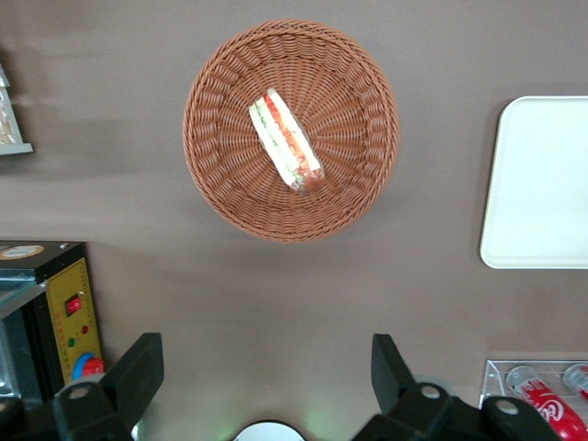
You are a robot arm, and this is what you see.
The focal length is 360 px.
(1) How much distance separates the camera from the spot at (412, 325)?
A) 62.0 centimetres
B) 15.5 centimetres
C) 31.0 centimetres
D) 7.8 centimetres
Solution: A
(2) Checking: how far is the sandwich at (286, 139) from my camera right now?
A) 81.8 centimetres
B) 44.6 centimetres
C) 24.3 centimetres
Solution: B
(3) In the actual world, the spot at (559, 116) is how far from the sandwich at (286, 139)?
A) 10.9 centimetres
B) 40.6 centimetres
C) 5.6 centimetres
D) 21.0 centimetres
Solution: B
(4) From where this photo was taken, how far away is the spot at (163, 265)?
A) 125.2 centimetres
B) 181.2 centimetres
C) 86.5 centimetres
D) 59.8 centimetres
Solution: D
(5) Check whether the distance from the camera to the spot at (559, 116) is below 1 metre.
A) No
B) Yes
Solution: B
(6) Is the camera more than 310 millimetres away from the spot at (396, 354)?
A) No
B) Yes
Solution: A
